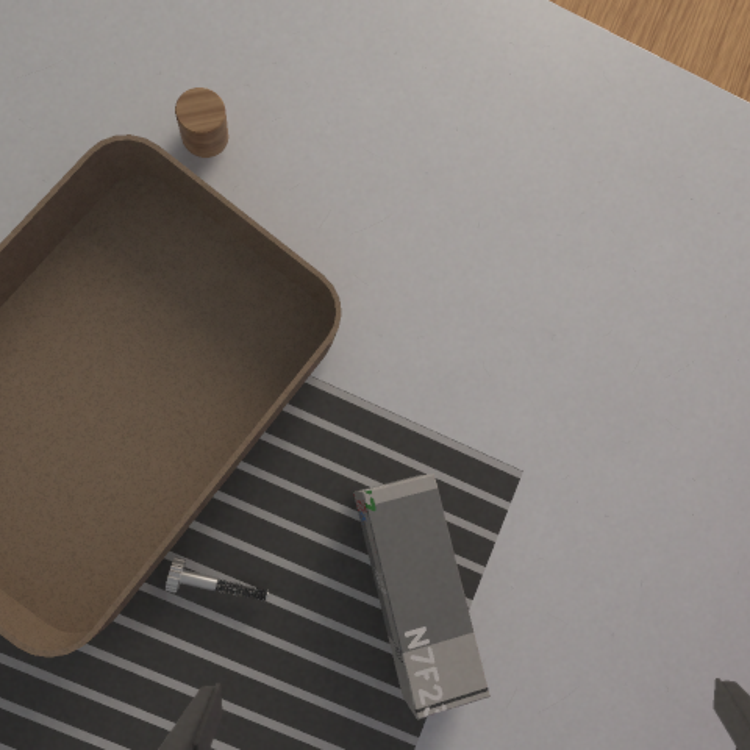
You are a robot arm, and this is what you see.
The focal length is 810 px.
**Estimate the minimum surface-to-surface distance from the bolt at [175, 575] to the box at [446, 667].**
About 0.06 meters.

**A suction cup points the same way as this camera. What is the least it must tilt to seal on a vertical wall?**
About 79°.

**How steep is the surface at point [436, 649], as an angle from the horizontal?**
About 0°.

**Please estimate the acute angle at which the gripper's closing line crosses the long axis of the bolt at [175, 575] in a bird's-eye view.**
About 14°.

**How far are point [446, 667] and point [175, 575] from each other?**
About 0.16 meters.

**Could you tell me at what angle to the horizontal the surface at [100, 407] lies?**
About 0°.

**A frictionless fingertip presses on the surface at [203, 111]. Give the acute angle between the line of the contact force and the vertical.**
About 0°.

